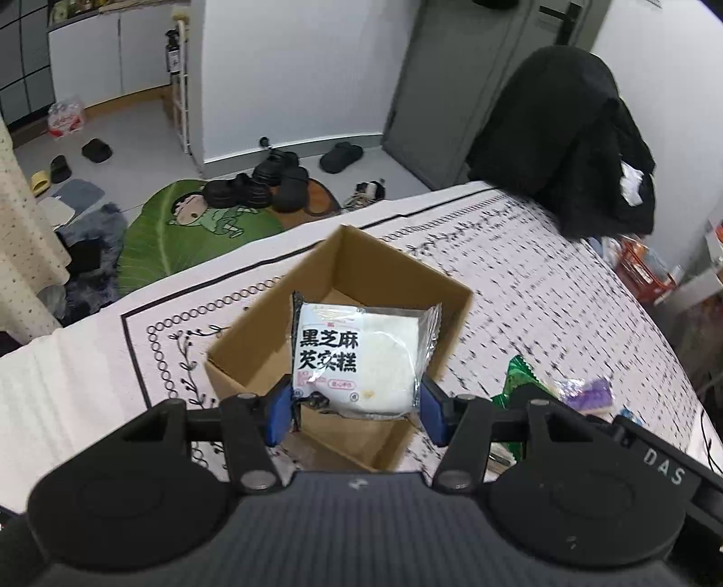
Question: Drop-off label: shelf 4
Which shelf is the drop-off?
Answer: The drop-off is shelf 4.

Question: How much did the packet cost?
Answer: Can't tell from the photo.

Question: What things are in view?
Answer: A robot gripper holding a packet, a cardboard box, a patterned tablecloth, other snack packets, a black jacket, shoes, a green mat, a curtain and a door.

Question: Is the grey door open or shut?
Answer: Shut.

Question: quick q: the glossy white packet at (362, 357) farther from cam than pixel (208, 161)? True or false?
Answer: False.

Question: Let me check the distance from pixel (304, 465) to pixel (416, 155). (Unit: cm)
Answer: Looks like 147.2 cm.

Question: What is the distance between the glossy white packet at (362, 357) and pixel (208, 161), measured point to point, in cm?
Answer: ~128.1 cm

